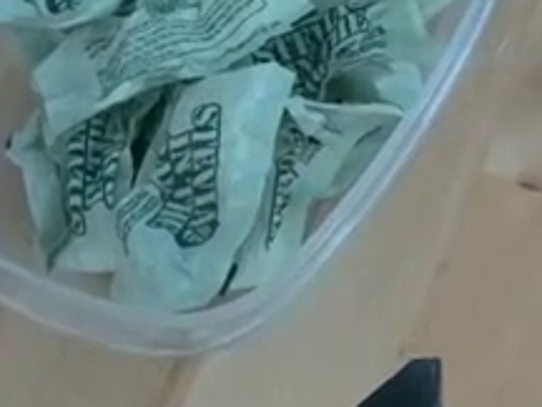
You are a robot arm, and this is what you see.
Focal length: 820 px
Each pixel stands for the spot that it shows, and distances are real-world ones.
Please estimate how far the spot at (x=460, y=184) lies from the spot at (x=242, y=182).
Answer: Roughly 6.8 cm.
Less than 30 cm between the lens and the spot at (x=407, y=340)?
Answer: Yes.
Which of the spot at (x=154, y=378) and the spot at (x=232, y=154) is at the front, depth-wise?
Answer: The spot at (x=232, y=154).
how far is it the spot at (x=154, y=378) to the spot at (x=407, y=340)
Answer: Roughly 5.7 cm.
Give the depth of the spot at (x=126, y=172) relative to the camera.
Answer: Roughly 17.3 cm.
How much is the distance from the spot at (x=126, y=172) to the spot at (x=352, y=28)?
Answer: Roughly 5.4 cm.
